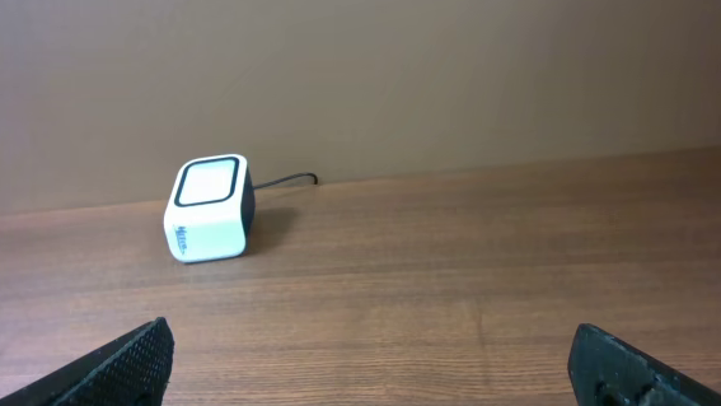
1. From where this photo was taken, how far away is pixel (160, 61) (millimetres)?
577 mm
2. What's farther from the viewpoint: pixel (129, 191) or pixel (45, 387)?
Pixel (129, 191)
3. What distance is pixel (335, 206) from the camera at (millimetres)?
581 mm
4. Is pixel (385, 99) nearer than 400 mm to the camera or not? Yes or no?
No
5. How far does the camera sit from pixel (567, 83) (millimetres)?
564 mm
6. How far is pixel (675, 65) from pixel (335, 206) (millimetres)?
510 mm
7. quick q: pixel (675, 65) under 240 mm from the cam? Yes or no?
No
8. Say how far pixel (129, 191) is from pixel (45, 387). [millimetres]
697 mm
